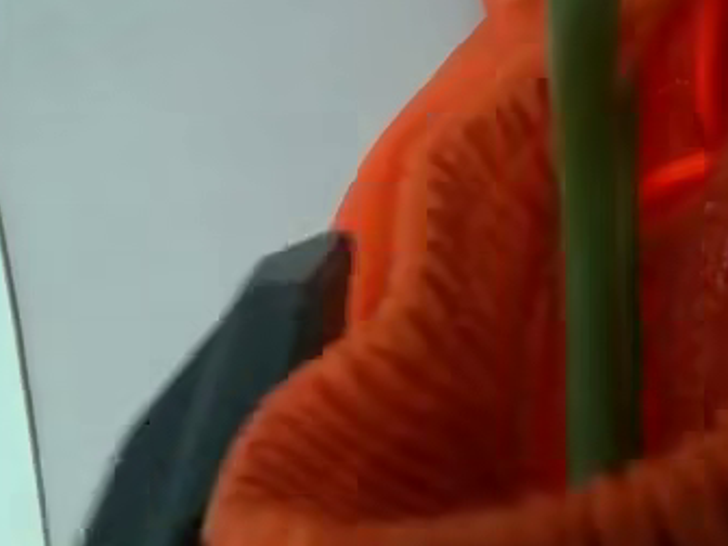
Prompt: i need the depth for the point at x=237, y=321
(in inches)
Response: approx. 2.9 inches

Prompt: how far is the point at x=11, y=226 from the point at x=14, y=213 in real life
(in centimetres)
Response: approx. 0.5 centimetres

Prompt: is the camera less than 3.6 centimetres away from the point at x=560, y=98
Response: nope

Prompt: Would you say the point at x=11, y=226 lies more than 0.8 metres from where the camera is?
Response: nope

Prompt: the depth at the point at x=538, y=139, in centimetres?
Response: approx. 7.0 centimetres

